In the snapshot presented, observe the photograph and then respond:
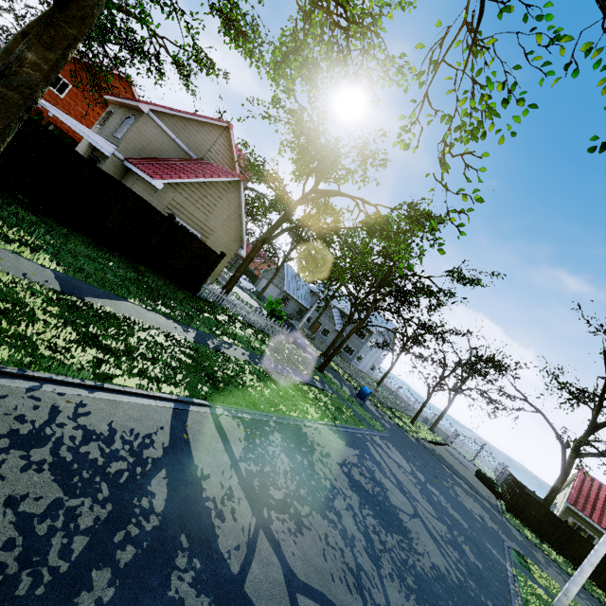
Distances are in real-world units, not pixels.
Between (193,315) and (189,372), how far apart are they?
456 cm

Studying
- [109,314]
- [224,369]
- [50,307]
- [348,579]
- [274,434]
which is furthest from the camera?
[224,369]

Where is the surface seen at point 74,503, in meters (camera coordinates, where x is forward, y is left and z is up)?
(3.07, 2.32, -2.03)

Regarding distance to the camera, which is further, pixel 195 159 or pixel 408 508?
pixel 195 159

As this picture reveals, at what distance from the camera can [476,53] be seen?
3.73m

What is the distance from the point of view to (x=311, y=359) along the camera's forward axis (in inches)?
941

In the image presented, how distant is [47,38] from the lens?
12.5 feet

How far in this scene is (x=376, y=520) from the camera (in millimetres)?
7258

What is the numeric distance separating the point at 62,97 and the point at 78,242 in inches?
1044

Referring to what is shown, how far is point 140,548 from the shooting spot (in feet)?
10.2

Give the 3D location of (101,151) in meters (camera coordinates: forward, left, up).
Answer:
(18.45, 12.25, 9.20)

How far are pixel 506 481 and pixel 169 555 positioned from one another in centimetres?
4693

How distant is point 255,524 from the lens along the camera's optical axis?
14.8ft

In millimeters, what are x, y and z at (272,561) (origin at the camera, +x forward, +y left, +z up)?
(4086, 415, -3492)

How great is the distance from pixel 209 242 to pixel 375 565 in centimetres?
1669

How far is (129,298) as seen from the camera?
8.67 m

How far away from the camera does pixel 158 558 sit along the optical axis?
3148mm

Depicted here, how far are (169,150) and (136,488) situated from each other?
66.6ft

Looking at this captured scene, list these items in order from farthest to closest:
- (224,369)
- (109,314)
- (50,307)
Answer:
1. (224,369)
2. (109,314)
3. (50,307)

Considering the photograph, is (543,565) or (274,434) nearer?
(274,434)

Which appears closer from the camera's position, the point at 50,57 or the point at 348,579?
the point at 50,57

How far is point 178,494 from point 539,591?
13908 mm

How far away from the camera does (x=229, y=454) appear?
221 inches
